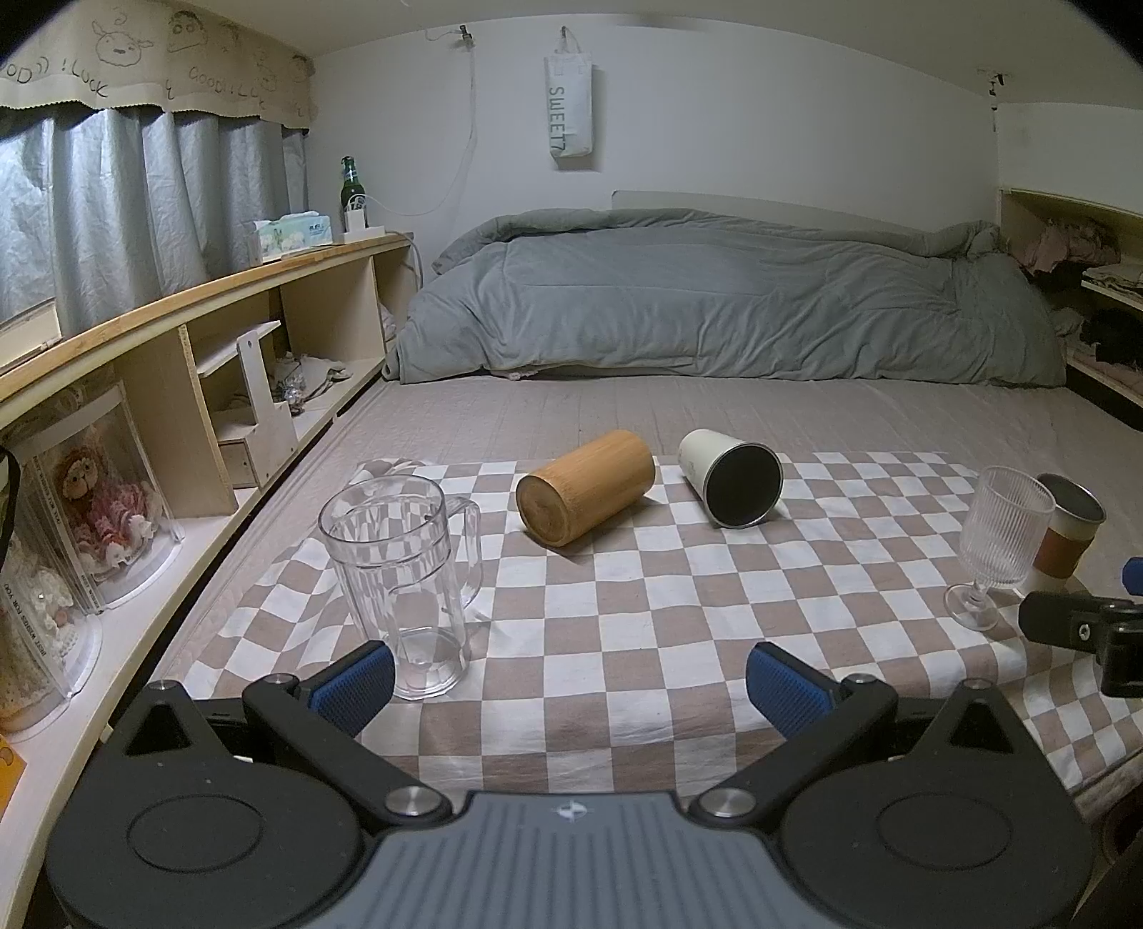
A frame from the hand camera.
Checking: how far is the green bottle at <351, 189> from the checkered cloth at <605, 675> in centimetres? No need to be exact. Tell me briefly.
It comes to 144 cm.

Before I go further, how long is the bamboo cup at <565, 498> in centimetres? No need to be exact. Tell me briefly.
I'd put the bamboo cup at <565, 498> at 13 cm.

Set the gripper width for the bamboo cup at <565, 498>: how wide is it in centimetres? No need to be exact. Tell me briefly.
Somewhere near 7 cm.

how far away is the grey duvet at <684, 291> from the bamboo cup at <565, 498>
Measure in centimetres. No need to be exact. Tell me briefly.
86 cm

